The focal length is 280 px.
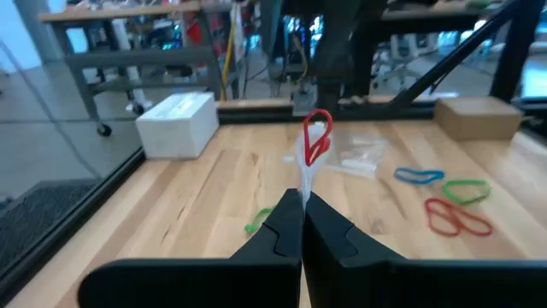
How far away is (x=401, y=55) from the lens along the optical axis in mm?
3203

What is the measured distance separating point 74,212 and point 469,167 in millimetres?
595

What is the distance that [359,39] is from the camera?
3.042ft

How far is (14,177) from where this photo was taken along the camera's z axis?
198.5cm

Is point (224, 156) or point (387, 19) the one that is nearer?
point (224, 156)

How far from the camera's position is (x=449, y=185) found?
1.323ft

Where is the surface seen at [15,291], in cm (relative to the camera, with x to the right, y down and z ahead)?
(-27.1, 14.0, 28.7)

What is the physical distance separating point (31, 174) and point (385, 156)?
2505mm

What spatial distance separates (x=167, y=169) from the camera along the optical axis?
494 millimetres

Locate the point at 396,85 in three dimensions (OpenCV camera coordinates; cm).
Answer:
(143.3, -85.1, 328.0)

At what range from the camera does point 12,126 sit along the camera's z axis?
2.966 m

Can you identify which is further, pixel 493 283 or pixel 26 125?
pixel 26 125

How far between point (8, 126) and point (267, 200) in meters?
3.894

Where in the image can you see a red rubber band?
(316,140)

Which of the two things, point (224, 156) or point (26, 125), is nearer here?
point (224, 156)

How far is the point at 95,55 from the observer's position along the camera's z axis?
7.409 ft

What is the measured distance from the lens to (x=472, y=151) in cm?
48.2

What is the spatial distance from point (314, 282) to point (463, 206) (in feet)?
1.215
